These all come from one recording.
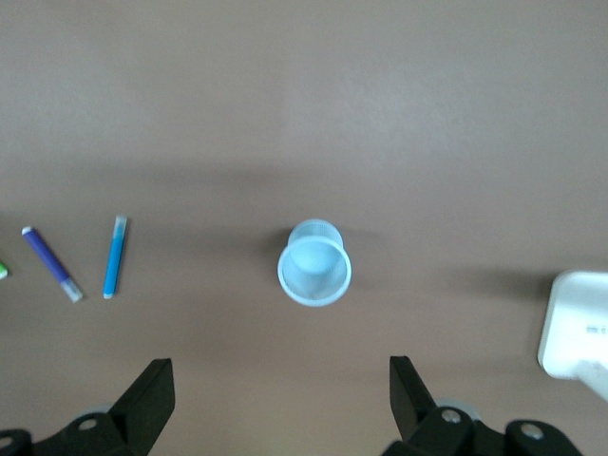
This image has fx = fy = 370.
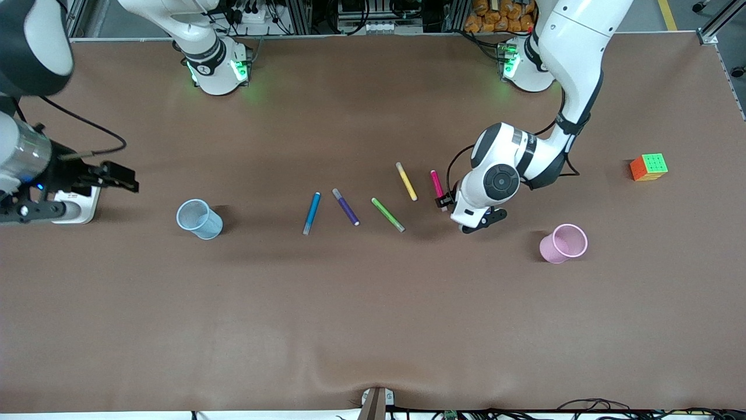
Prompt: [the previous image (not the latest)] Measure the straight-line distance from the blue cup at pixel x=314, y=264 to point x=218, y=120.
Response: 9.7in

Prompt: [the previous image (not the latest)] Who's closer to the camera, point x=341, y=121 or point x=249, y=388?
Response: Point x=341, y=121

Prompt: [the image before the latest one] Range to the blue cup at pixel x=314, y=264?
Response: 21.4in

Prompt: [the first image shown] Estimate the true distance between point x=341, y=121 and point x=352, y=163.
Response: 2.4in

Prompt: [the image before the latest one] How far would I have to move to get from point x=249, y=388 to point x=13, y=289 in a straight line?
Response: 16.3in

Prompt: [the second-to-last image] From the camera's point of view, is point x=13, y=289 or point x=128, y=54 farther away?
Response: Point x=13, y=289

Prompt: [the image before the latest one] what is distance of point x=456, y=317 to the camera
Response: 22.1in

